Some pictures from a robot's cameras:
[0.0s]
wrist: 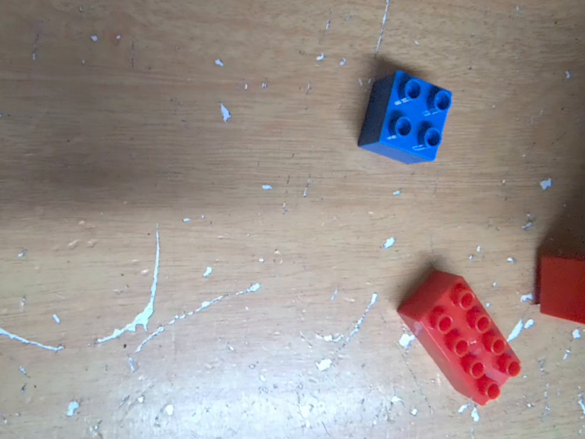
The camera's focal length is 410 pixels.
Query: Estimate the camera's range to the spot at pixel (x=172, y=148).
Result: 7.3 inches
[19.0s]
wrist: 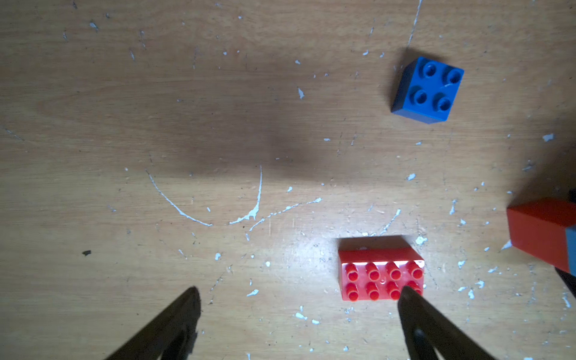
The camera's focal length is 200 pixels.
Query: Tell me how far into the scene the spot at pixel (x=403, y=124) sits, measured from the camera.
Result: 6.2 inches
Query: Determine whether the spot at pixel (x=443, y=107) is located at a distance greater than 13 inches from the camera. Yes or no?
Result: no
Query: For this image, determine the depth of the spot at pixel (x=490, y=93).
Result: 6.0 inches
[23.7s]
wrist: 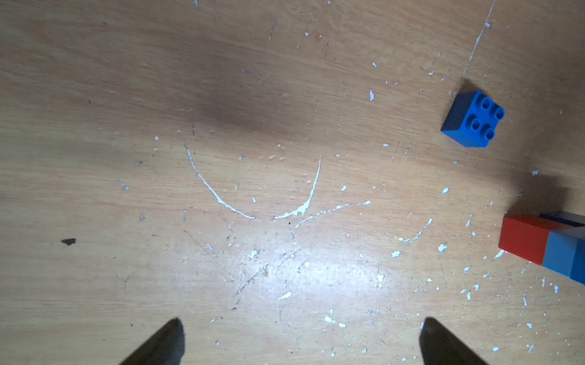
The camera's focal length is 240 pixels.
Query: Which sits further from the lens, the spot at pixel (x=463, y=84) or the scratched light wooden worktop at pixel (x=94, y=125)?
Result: the spot at pixel (x=463, y=84)
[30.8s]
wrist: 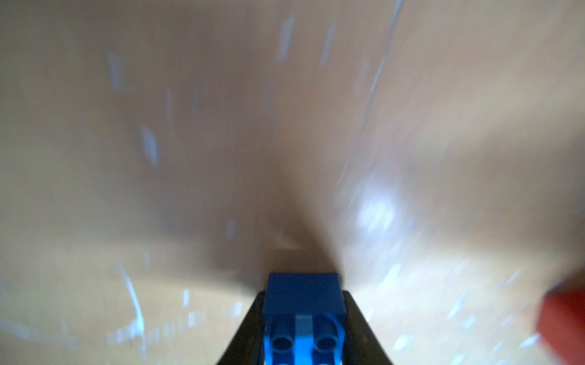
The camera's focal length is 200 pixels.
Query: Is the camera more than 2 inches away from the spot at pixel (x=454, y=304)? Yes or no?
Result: yes
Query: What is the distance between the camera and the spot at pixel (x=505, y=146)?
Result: 2.7 inches
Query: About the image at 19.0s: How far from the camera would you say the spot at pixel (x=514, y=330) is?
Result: 7.3 inches
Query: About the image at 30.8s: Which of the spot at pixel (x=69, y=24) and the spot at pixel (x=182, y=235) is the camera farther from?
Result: the spot at pixel (x=182, y=235)
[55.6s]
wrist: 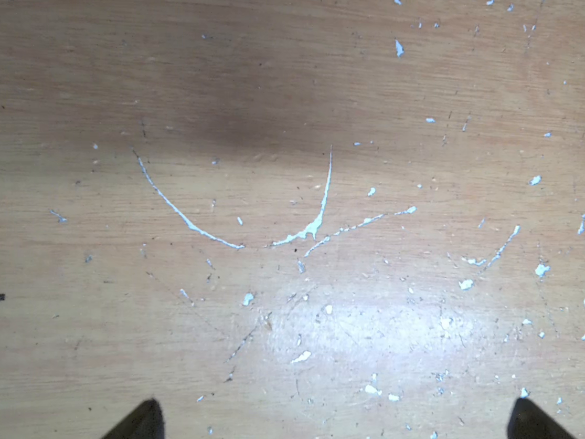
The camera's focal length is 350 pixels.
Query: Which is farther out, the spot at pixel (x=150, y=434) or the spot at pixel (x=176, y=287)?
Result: the spot at pixel (x=176, y=287)
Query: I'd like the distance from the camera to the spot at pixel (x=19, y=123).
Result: 7.0 inches
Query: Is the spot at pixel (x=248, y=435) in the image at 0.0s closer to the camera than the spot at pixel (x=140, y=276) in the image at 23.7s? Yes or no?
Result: no
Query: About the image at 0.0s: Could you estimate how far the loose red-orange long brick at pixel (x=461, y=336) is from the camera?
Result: 9.0 inches
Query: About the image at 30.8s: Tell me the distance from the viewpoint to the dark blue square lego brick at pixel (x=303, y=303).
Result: 3.0 inches
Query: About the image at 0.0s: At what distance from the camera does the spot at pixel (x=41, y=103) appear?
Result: 6.4 inches
